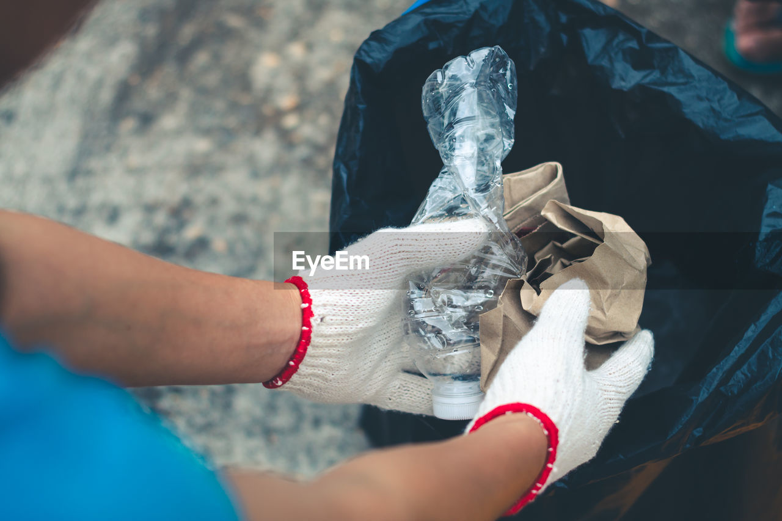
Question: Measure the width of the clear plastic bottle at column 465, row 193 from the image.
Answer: Approximately 67 mm.

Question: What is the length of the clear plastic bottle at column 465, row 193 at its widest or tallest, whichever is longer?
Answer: Probably 245 mm.

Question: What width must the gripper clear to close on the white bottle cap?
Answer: That'd be about 31 mm.

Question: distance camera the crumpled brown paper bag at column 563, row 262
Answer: Looks like 458 mm.

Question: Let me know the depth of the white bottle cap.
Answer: 422 mm, roughly.

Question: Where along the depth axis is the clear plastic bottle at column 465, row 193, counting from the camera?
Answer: The clear plastic bottle at column 465, row 193 sits about 449 mm away.

